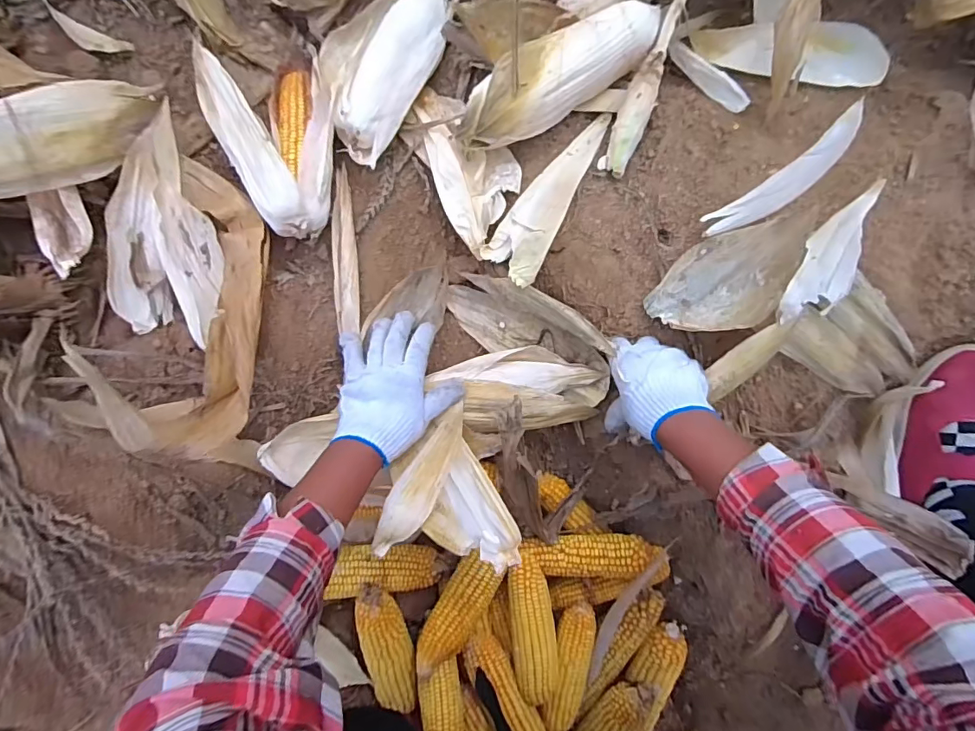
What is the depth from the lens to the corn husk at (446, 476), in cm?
47.8
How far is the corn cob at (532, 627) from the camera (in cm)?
55.5
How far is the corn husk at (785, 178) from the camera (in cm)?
53.4
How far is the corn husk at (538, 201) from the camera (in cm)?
54.8
